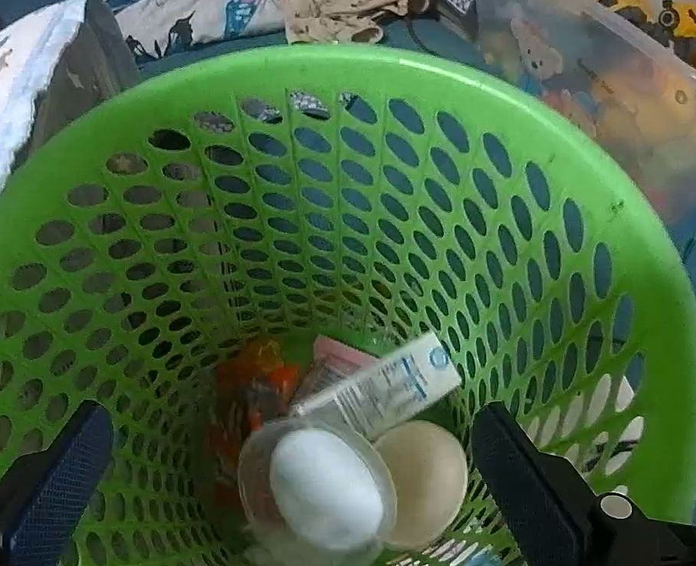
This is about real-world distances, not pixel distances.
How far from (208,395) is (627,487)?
0.948 feet

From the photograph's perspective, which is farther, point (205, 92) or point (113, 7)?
point (113, 7)

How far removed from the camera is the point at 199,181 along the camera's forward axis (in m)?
0.229

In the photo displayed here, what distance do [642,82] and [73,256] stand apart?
49.4 centimetres

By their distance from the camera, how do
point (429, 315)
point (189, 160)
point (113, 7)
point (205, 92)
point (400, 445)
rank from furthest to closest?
point (113, 7) > point (429, 315) > point (400, 445) > point (189, 160) > point (205, 92)

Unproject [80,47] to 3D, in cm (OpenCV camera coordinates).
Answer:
(-23.0, -21.1, 33.0)

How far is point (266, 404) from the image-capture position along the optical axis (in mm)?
332

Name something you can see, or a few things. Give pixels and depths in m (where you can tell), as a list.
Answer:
- white carton (387, 387): 0.290 m
- orange wrapper (253, 387): 0.338 m
- clear yogurt tub (318, 490)
- green basket (632, 272): 0.150 m

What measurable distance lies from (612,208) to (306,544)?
0.251 m

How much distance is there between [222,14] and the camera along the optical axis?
81.6 centimetres

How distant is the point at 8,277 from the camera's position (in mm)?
152

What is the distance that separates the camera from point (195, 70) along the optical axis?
0.192 meters

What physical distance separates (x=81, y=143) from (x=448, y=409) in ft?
0.912

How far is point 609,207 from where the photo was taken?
6.24 inches

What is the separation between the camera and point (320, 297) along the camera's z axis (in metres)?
0.337

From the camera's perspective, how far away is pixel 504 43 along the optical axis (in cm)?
56.6

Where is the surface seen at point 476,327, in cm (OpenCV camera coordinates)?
(7.6, 2.6, 27.2)
